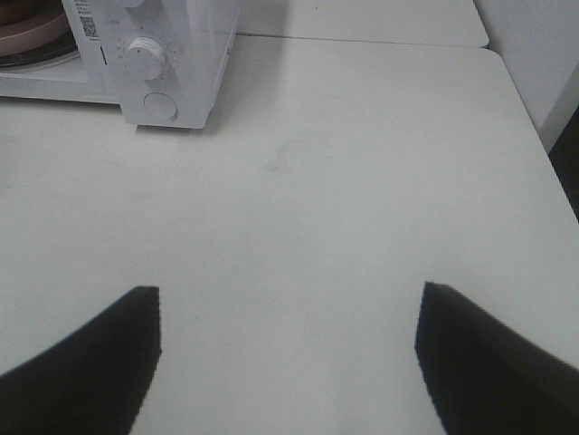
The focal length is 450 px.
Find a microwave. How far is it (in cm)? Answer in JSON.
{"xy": [151, 58], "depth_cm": 43.9}
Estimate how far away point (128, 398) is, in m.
0.098
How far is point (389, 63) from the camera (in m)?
0.655
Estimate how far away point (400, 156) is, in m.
0.522
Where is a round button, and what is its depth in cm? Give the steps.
Position in the image: (159, 104)
Edges: (143, 104), (176, 107)
Apparent span = sqrt((176 - 143)^2 + (107 - 104)^2) = 33 px
Physical span ≈ 3.6 cm
Depth = focal length * physical span / apparent span = 450 * 3.6 / 33 = 49.1 cm
